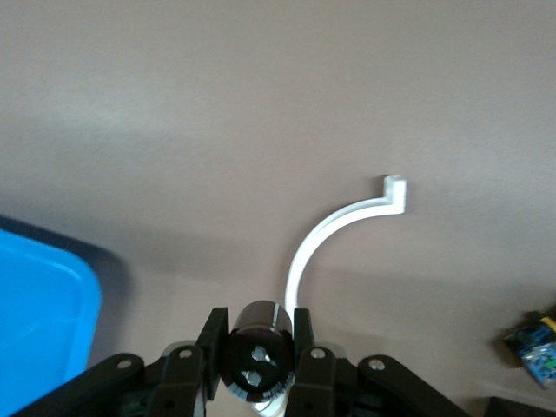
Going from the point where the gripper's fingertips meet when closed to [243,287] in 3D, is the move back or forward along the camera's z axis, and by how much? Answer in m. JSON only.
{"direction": "forward", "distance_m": 0.126}

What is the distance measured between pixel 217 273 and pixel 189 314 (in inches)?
1.83

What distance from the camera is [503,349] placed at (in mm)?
285

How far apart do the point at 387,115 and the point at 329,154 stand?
0.177 feet

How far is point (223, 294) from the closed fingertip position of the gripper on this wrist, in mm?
134

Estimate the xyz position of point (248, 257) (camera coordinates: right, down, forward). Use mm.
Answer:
(-28, 38, 286)

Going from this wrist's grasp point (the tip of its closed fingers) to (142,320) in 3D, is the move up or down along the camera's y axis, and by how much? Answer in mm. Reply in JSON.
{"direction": "down", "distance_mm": 34}

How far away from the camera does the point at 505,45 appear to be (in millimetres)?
253

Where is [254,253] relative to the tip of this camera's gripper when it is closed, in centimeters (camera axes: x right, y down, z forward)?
(-1.2, -2.8, 12.1)

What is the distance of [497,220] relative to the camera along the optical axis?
0.271m

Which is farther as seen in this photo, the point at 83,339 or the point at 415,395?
the point at 83,339

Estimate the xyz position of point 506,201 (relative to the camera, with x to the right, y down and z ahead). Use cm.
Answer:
(18.1, -0.8, 26.8)

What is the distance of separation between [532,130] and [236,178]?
0.236 meters

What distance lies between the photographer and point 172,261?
0.953 ft

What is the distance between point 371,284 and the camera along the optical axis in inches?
11.16

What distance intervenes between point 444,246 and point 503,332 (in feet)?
0.302

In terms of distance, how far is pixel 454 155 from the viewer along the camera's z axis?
0.872ft

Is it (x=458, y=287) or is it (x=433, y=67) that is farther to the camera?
(x=458, y=287)

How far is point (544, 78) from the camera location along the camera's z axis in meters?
0.255

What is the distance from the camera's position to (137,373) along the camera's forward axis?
0.108 metres

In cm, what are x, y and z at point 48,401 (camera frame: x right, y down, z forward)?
(-6.4, 5.2, 9.1)

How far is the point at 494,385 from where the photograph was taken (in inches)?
11.43

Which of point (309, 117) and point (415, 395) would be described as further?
point (309, 117)

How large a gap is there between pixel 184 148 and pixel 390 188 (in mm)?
167
